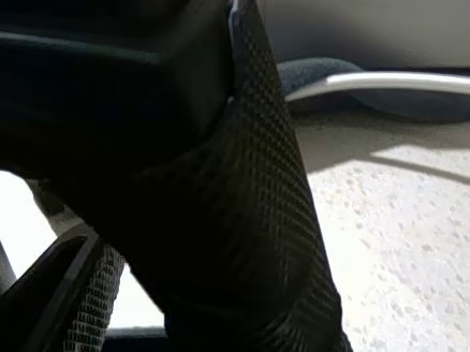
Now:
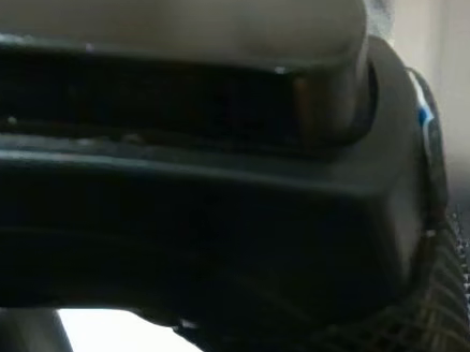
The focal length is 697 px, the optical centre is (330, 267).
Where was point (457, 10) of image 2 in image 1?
out of view
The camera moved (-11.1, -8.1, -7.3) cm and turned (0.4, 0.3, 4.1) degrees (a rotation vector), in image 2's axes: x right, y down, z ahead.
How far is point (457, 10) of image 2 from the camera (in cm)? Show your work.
In image 1: out of view, so can't triangulate
Estimated depth: about 37.9 cm
